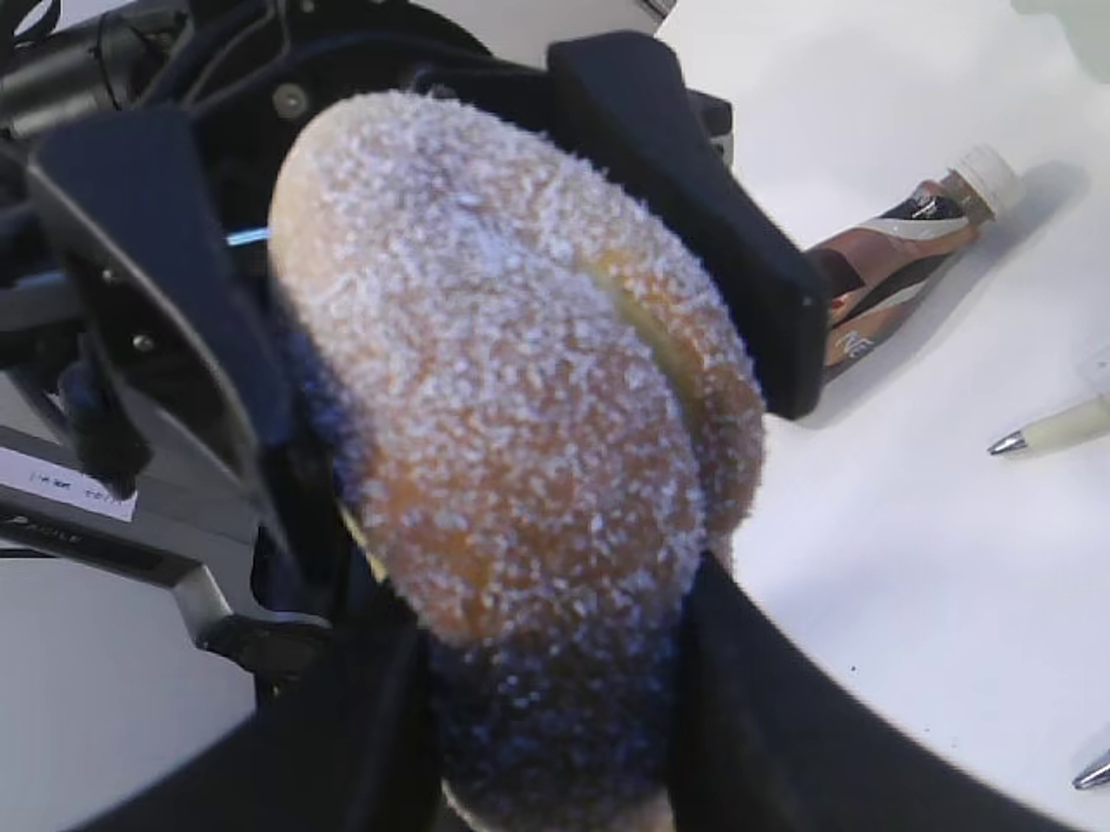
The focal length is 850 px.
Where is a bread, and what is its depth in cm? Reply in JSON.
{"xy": [522, 363], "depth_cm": 8.6}
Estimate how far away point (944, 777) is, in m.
0.065
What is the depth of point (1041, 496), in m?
0.355
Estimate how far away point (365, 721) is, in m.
0.075
